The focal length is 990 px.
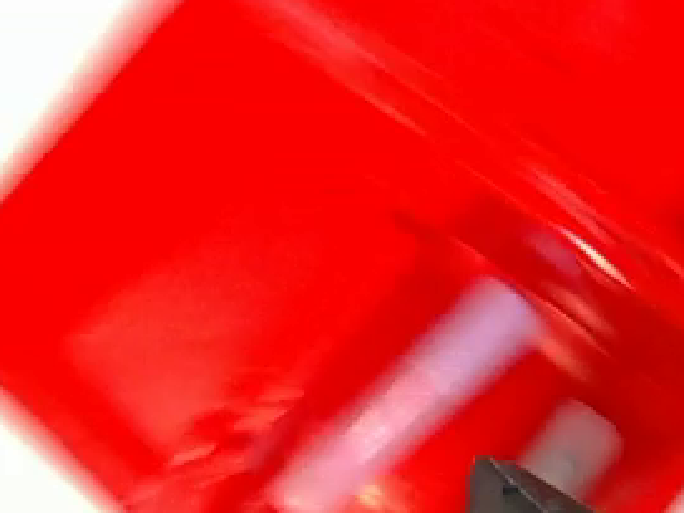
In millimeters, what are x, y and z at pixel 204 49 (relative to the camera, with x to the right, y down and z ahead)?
(-52, -76, 374)

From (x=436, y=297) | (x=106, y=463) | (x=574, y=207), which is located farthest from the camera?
(x=436, y=297)

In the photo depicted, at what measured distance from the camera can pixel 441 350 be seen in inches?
15.22

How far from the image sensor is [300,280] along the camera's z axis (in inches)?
14.07

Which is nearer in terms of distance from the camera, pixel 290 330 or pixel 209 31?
pixel 290 330

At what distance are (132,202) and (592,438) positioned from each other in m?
0.197

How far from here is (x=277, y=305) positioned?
0.355 m

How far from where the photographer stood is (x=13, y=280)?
369 mm

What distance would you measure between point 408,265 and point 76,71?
195 millimetres

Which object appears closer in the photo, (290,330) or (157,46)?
(290,330)

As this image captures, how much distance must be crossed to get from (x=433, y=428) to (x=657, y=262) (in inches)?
4.34

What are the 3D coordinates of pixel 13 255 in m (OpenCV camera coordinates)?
(-0.124, -0.001, 0.363)

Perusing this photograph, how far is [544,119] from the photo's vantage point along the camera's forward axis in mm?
351

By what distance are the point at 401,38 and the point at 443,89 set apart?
2.5 cm

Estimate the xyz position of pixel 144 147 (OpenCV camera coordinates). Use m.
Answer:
(-0.076, -0.042, 0.381)

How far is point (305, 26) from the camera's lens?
360mm

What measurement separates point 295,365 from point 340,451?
0.052 m

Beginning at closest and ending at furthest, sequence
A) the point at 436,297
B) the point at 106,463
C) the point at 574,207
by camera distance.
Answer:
the point at 574,207 < the point at 106,463 < the point at 436,297

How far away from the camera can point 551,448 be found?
37.8cm

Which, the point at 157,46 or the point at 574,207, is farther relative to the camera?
the point at 157,46

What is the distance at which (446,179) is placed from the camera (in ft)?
1.133

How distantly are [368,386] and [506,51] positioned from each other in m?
0.133

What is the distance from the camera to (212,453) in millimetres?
339
